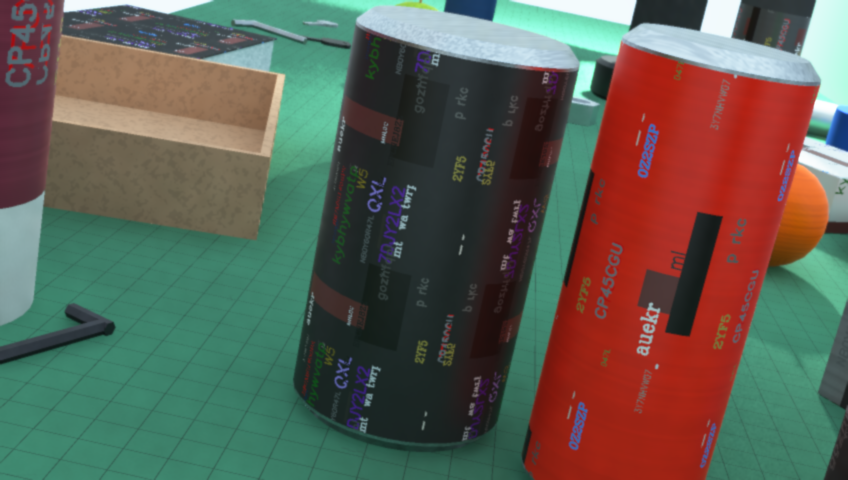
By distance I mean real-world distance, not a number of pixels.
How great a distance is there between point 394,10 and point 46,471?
0.159m

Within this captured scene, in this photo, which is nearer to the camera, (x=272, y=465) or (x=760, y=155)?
(x=760, y=155)

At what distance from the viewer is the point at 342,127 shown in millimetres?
339

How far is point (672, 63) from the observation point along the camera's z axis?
0.964 feet

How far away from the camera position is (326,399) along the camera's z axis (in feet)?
1.142

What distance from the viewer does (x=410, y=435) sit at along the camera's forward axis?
13.50 inches

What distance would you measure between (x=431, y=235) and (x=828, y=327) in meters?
0.296

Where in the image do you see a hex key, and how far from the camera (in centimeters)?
(269, 30), 109.9 centimeters

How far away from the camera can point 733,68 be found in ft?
0.947

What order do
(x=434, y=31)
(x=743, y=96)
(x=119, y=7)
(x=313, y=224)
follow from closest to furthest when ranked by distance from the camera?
(x=743, y=96) < (x=434, y=31) < (x=313, y=224) < (x=119, y=7)

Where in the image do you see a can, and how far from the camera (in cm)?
[430,225], 32.4 cm

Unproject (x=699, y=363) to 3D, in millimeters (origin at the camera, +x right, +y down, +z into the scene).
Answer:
(73, 33, 312)

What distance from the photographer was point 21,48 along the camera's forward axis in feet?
1.147

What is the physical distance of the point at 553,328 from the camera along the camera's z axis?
1.101 ft

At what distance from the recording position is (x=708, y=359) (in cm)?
31.3

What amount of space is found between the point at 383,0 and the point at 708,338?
1.335 metres

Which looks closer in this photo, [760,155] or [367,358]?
[760,155]

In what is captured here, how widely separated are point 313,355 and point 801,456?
0.173 m

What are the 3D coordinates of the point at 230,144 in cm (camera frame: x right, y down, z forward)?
(-10.7, -5.3, 65.1)
